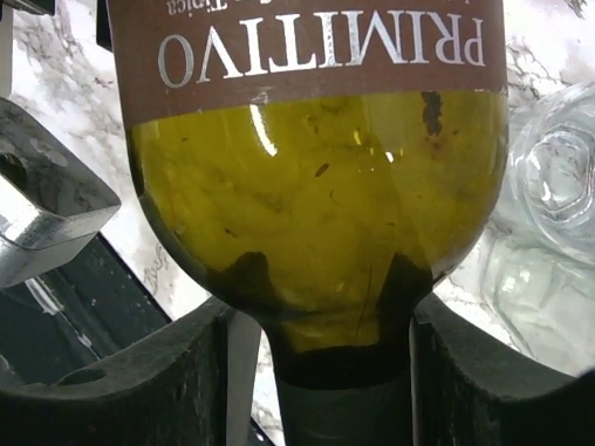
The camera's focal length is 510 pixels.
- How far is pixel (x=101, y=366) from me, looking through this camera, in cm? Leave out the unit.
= 8.1
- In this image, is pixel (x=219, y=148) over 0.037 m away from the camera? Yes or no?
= yes
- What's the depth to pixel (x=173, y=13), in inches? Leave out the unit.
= 3.4
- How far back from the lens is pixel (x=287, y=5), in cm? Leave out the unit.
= 7.9
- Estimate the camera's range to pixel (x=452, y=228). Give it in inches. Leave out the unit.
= 3.8
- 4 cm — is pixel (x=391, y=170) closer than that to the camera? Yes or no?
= no
